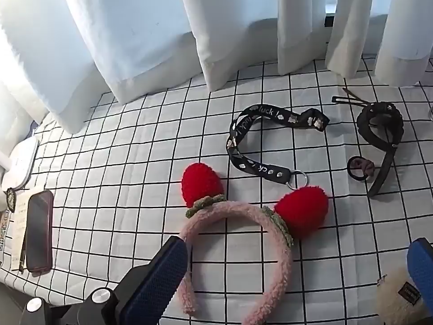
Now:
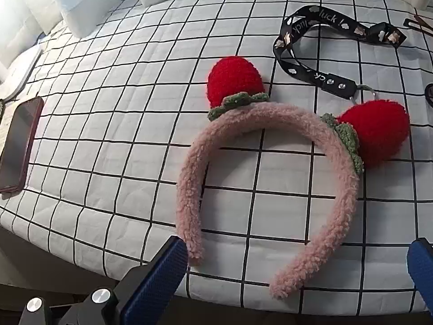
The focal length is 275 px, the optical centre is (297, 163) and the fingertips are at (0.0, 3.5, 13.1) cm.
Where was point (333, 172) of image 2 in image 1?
[274, 246]
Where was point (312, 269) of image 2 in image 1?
[266, 312]
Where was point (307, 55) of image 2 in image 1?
[253, 149]
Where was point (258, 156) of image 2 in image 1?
[225, 238]
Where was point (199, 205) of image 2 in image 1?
[190, 276]
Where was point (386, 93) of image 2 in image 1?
[315, 174]
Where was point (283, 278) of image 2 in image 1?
[249, 319]
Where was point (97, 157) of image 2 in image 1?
[111, 244]
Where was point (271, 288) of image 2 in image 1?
out of view
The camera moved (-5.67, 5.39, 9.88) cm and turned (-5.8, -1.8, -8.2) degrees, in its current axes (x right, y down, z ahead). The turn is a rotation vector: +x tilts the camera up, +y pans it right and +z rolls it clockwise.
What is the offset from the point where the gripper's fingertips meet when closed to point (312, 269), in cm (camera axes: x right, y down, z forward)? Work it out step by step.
Same point in image 1: (266, 312)
Lens distortion: too large to triangulate
Estimated depth ≈ 18.4 cm
Right of the camera ≈ 1.1 cm
Down from the camera ≈ 7.5 cm
From the fingertips = (right, down, depth) − fingertips = (1.1, 7.5, 18.4) − (0.0, 3.5, 13.1) = (1.1, 4.0, 5.3) cm
Between the fingers? no
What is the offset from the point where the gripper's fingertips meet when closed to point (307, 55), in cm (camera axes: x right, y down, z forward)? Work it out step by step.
Same point in image 1: (253, 149)
Lens distortion: too large to triangulate
Estimated depth ≈ 29.3 cm
Right of the camera ≈ 1.2 cm
Down from the camera ≈ -12.1 cm
From the fingertips = (right, down, depth) − fingertips = (1.2, -12.1, 29.3) − (0.0, 3.5, 13.1) = (1.2, -15.6, 16.2) cm
Between the fingers? no
